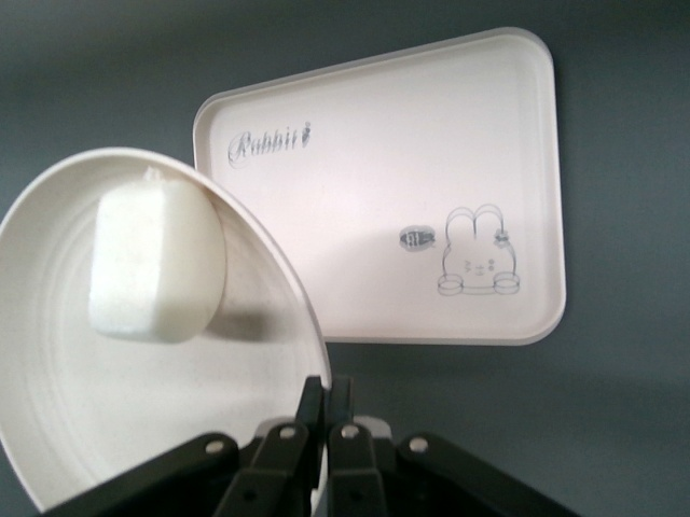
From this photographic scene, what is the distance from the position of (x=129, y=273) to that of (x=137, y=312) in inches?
0.58

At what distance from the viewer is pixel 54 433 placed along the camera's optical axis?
8.47 inches

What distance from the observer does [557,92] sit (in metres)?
0.290

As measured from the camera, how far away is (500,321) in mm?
307

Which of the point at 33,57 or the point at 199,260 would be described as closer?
the point at 199,260

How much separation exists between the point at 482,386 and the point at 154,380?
9.06 inches

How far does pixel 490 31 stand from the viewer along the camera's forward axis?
0.297 meters

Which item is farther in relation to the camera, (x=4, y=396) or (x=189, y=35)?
(x=189, y=35)

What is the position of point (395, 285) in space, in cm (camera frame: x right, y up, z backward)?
(3.8, -2.1, -33.4)

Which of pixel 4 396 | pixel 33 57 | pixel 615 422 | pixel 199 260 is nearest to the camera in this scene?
pixel 199 260

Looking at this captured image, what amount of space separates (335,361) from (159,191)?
0.787ft

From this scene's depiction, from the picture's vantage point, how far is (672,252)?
27.2 centimetres

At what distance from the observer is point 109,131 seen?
17.02 inches

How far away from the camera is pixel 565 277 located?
294 mm

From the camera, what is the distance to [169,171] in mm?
163

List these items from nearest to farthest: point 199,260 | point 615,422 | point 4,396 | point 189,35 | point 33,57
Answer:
point 199,260 < point 4,396 < point 615,422 < point 189,35 < point 33,57

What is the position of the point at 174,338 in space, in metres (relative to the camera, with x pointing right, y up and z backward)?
(-0.065, -0.029, -0.156)

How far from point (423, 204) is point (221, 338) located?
19.1cm

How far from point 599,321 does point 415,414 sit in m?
0.154

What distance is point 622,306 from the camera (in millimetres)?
283

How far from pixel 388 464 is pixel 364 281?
234mm

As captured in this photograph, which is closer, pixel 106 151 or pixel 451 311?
pixel 106 151

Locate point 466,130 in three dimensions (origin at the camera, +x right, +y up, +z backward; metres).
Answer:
(0.088, 0.096, -0.308)
